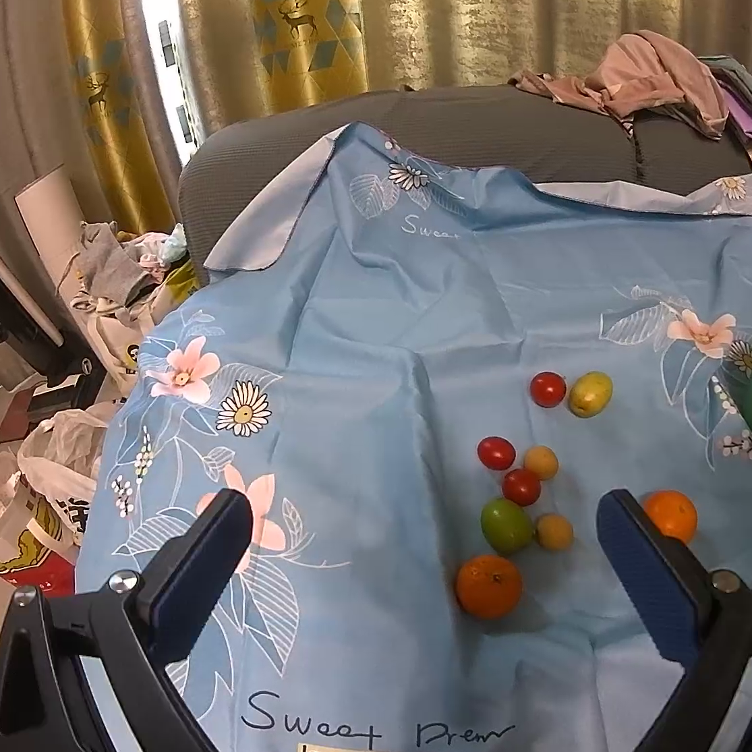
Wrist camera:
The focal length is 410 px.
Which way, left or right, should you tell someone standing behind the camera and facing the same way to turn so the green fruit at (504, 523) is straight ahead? right
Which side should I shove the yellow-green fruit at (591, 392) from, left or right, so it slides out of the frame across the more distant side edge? right
